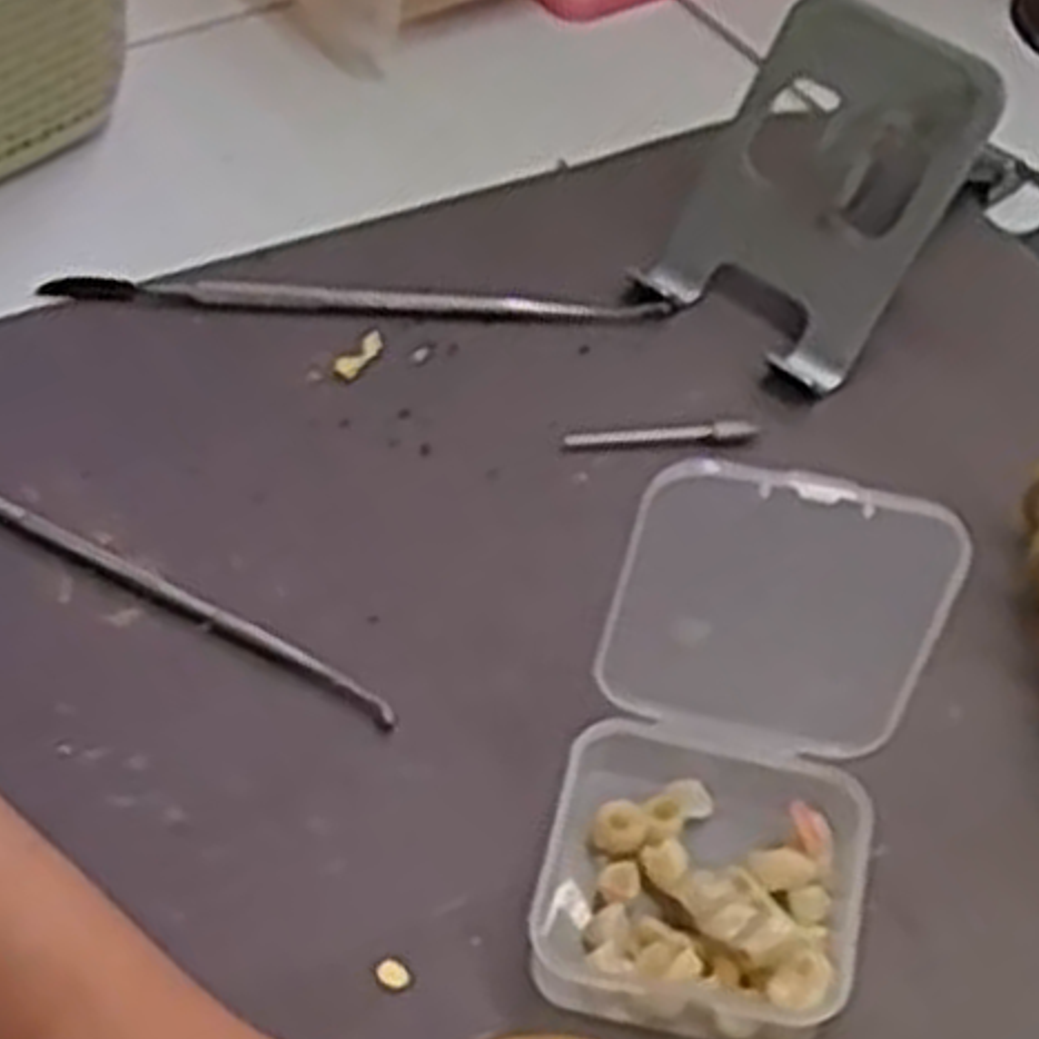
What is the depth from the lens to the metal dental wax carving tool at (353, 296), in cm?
43.4
